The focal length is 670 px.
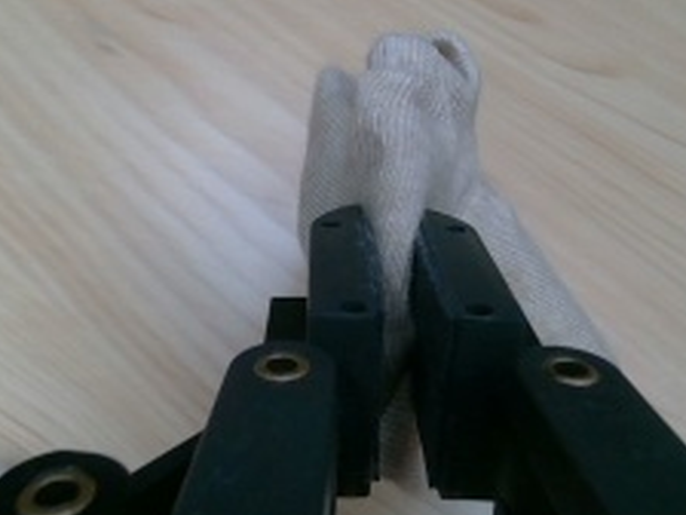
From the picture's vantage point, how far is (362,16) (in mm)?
224

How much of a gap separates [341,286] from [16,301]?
11.3cm

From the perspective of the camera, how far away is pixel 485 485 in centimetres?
8.2

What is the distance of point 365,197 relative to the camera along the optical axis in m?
0.114

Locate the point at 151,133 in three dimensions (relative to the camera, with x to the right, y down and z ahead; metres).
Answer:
(-0.055, -0.036, 0.190)

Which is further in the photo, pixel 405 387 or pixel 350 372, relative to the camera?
pixel 405 387

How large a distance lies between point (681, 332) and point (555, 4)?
0.127 meters

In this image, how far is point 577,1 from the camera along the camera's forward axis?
0.245 meters

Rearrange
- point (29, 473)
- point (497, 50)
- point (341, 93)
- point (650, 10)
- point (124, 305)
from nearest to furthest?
point (29, 473)
point (341, 93)
point (124, 305)
point (497, 50)
point (650, 10)

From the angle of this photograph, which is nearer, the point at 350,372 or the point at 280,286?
the point at 350,372

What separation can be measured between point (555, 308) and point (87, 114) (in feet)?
0.454

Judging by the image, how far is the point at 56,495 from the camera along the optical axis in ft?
0.199

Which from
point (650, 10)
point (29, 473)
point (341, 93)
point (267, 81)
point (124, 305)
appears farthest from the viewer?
point (650, 10)

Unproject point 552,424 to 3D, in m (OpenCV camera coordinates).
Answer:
(0.020, 0.016, 0.063)

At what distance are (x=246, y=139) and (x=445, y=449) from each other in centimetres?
13.3

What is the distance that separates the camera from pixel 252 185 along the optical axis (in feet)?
0.614

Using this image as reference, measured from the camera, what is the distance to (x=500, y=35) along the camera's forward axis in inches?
9.06

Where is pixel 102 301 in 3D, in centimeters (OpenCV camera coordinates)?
(-6.0, 1.1, 16.6)

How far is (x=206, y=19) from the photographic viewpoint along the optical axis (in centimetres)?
21.3

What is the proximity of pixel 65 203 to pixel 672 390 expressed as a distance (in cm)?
16.9

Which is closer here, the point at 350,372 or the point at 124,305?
the point at 350,372

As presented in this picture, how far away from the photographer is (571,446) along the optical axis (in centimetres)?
6.0

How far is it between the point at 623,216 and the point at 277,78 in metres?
0.114
